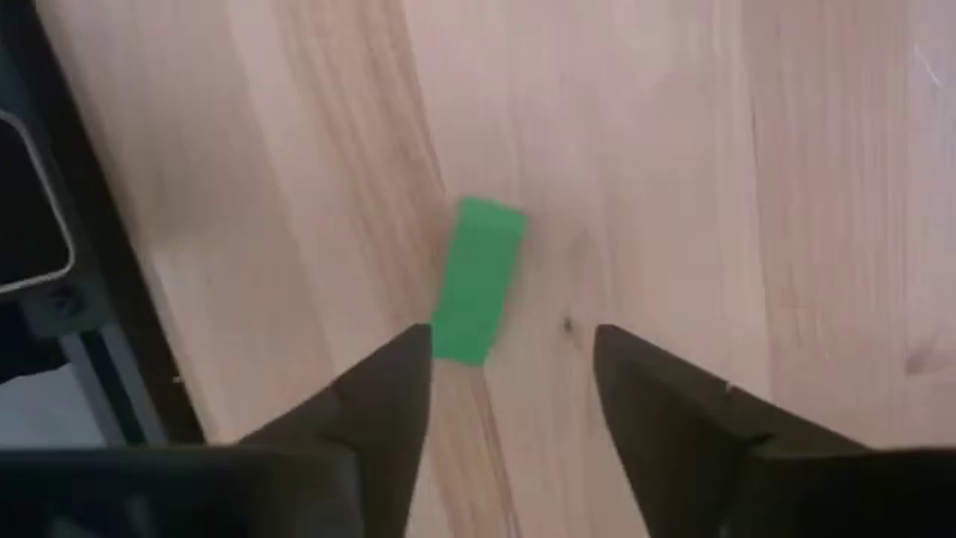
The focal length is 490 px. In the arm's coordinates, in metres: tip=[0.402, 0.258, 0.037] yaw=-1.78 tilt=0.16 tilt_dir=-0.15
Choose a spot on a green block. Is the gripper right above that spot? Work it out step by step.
Green block: at (489, 229)
Spot straight below the gripper: (512, 299)
Error right in the image ≈ -0.008 m
Error up in the image ≈ 0.022 m
Image right, in the arm's axes = (cos(yaw), sin(yaw)) = (cos(-1.78), sin(-1.78)) = (-0.208, -0.978)
Image up, in the arm's axes = (-sin(yaw), cos(yaw)) = (0.978, -0.208)
Move = error right * image right + error up * image up = -0.008 * (-0.208, -0.978) + 0.022 * (0.978, -0.208) = (0.023, 0.003) m
Target = tip + move = (0.402, 0.258) + (0.023, 0.003) = (0.425, 0.261) m
Distance to move = sqrt(0.023^2 + 0.003^2) = 0.023 m
Lined up (within 0.02 m)? 0.023 >= 0.02, so no
